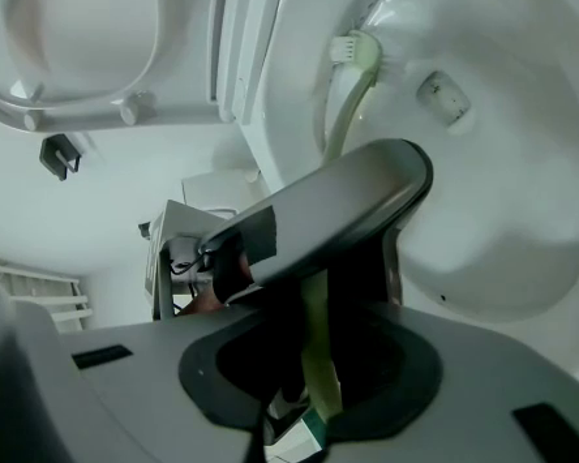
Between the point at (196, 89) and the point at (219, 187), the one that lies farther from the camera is the point at (219, 187).
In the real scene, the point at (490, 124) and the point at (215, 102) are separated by 450 millimeters, point to point.
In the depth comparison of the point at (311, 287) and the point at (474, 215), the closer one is the point at (311, 287).
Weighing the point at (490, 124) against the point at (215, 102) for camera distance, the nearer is the point at (490, 124).
